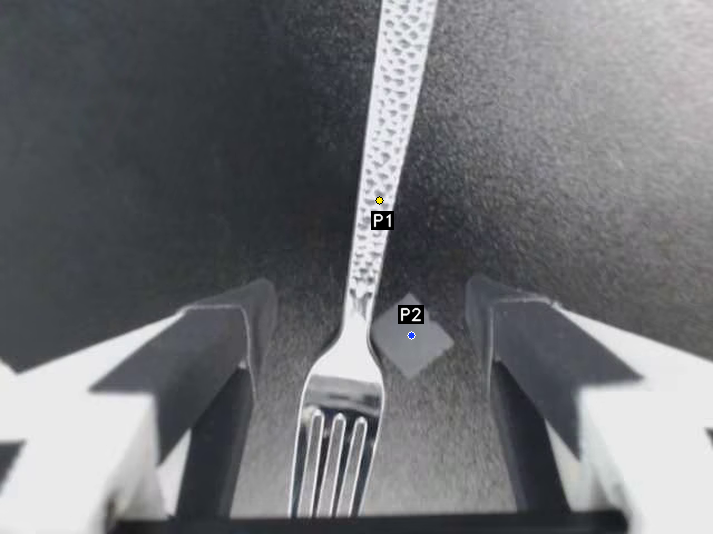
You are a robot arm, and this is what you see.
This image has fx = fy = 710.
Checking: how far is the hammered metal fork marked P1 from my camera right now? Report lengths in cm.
~20.1 centimetres
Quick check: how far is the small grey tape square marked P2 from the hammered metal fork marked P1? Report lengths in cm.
~4.2 centimetres
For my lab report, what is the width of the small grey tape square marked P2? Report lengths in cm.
~2.1 centimetres
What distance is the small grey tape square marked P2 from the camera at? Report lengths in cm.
~21.3 centimetres
